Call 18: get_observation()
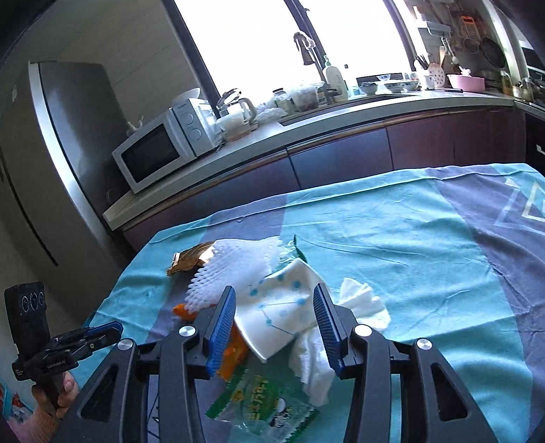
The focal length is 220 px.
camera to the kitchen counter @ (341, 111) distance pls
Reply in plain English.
Maybe 61.4 centimeters.
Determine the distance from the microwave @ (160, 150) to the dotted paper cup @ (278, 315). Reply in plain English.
88.0 centimeters
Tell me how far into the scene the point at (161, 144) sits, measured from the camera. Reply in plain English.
Approximately 77.3 centimeters.
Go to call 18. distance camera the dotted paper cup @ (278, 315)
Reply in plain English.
Looks like 15.0 centimeters.
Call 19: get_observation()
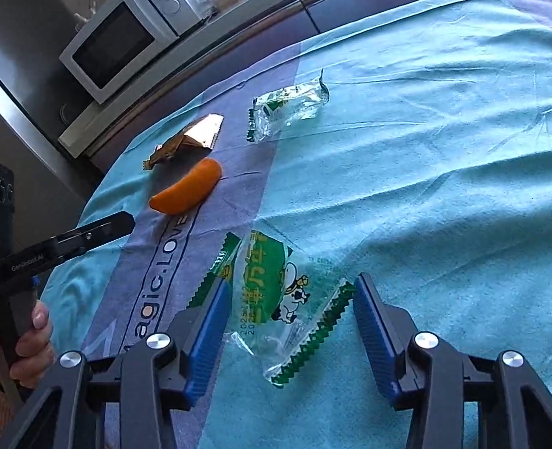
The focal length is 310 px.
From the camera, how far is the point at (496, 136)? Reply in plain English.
12.6 centimeters.
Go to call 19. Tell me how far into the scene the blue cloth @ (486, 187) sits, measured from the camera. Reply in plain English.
The blue cloth @ (486, 187) sits about 11.3 centimeters away.
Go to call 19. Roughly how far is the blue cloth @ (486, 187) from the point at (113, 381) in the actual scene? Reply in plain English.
I get 15.7 centimeters.
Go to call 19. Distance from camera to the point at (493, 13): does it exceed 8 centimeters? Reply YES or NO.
YES.
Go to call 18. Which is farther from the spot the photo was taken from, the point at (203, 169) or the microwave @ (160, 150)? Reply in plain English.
The microwave @ (160, 150) lies farther out.
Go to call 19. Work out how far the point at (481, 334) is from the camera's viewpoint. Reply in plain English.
About 8.7 centimeters from the camera.
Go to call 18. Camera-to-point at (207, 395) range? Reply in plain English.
Close to 14.4 centimeters.
